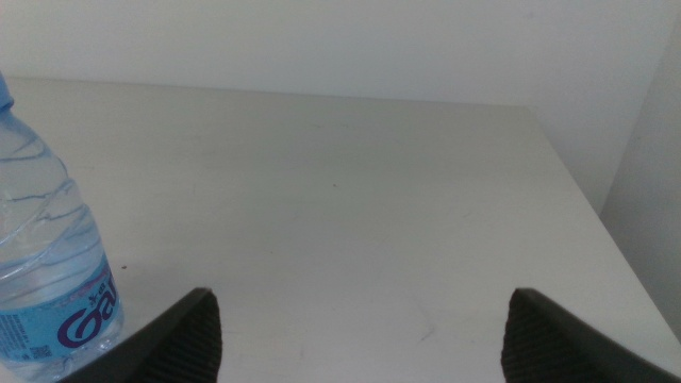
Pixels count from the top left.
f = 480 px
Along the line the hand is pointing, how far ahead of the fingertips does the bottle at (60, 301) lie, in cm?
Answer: 9.5 centimeters
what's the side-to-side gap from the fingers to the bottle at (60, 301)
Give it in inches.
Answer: left by 5.5 inches
